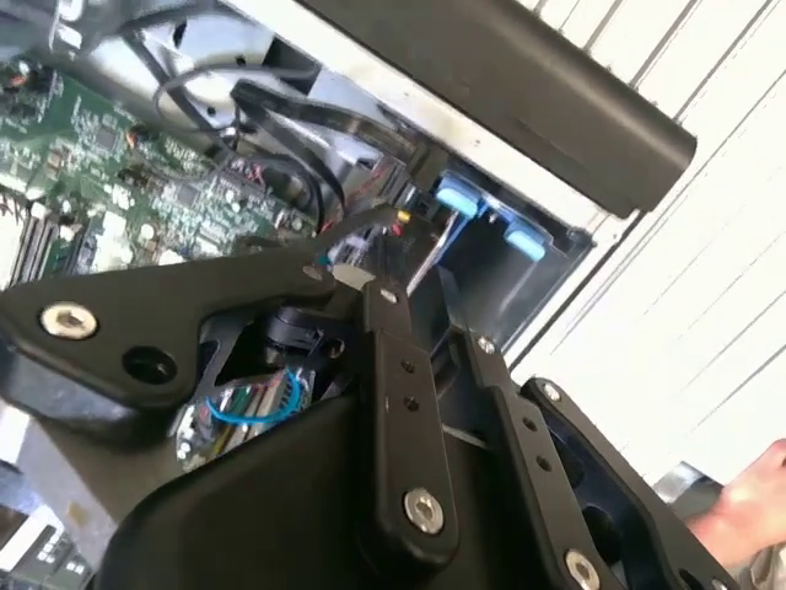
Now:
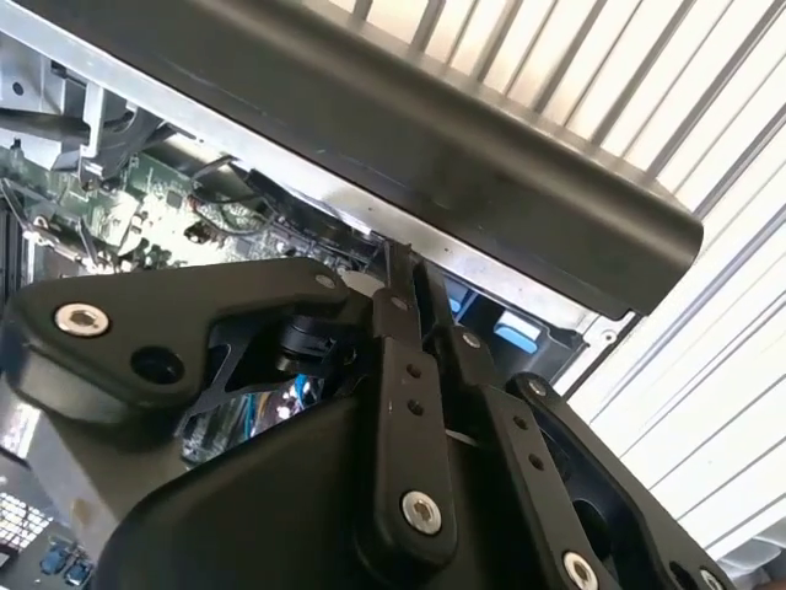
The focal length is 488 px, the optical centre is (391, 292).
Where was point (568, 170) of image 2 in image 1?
[592, 70]
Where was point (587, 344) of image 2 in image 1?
[594, 245]
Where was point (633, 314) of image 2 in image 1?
[638, 211]
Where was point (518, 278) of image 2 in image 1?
[542, 174]
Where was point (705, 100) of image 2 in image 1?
[638, 77]
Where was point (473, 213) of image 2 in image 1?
[508, 104]
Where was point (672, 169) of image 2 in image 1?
hidden
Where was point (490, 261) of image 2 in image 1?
[518, 155]
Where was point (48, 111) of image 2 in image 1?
out of view
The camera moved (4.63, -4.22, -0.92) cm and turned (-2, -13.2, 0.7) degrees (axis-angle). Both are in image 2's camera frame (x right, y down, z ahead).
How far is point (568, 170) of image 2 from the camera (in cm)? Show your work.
Match in image 1: (592, 70)
Lens distortion: small
Without the rotation = (592, 70) rotated by (2, 13.2, -0.7) degrees = (742, 13)
Disparity in x = 742 - 568 = 174 px
Pixels from centre = 742 - 391 = 351 px
Depth = (focal length * move right - pixels from centre * move ahead) / disparity = (488 * 4.63 - 351 * (-0.92)) / 174 = (2259.44 - (-322.92)) / 174 = 2582.36 / 174 = 14.8 cm
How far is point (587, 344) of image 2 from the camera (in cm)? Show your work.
Match in image 1: (594, 245)
Lens distortion: small
Without the rotation = (594, 245) rotated by (2, 13.2, -0.7) degrees = (743, 216)
Disparity in x = 743 - 587 = 156 px
Pixels from centre = 743 - 391 = 352 px
Depth = (focal length * move right - pixels from centre * move ahead) / disparity = (488 * 4.63 - 352 * (-0.92)) / 156 = (2259.44 - (-323.84)) / 156 = 2583.28 / 156 = 16.6 cm
